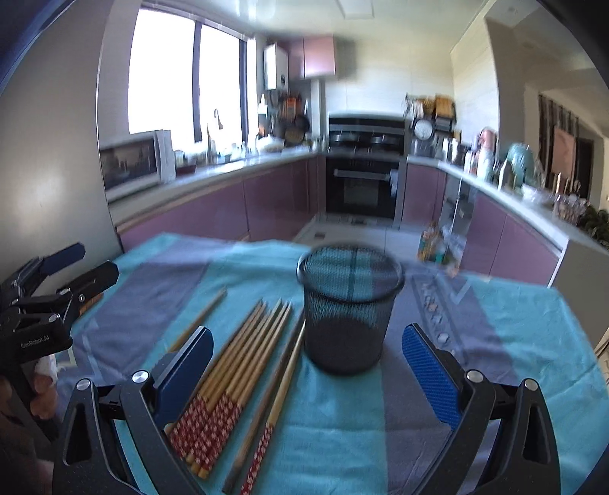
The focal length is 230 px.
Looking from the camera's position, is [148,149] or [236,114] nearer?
[148,149]

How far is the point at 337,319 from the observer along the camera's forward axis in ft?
0.539

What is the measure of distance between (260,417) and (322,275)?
13.8cm

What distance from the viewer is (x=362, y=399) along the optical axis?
0.567 feet

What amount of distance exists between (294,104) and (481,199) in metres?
2.297

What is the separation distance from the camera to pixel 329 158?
2.175 m

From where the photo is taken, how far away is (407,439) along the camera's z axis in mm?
133

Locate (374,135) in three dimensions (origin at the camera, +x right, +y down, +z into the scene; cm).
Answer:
(73.0, -136.8, 215.7)

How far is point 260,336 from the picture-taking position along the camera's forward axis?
0.240 metres

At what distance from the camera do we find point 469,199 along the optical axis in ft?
4.092

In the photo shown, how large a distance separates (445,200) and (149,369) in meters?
2.173

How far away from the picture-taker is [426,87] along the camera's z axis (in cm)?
183.4

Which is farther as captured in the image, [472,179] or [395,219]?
[395,219]

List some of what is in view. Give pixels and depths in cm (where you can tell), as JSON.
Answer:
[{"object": "chopsticks", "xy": [236, 369], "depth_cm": 20.2}, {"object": "black mesh cup", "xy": [348, 308]}]

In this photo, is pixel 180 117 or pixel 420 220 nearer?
pixel 180 117

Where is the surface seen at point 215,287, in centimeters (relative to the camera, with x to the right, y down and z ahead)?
(-13.1, 3.4, 31.9)

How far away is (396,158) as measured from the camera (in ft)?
6.400

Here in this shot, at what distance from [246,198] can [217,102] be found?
1254 mm
